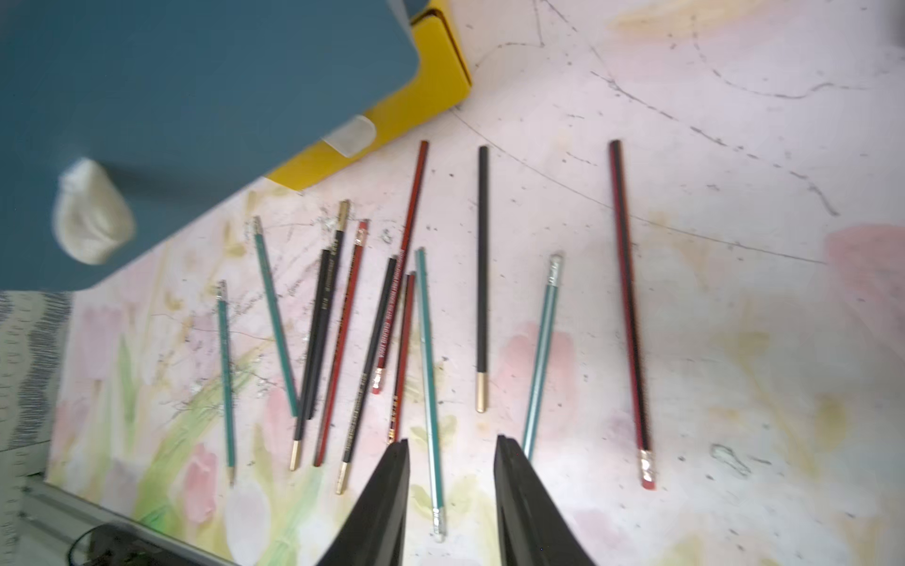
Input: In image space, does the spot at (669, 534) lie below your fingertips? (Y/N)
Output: Y.
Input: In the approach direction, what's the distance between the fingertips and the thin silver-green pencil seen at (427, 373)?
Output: Something like 0.12 metres.
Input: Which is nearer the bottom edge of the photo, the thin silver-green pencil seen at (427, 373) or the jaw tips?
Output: The jaw tips are nearer the bottom of the photo than the thin silver-green pencil seen at (427, 373).
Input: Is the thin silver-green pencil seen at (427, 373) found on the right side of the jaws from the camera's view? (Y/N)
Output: N
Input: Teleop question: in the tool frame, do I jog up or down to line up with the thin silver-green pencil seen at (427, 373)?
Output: Shift down.
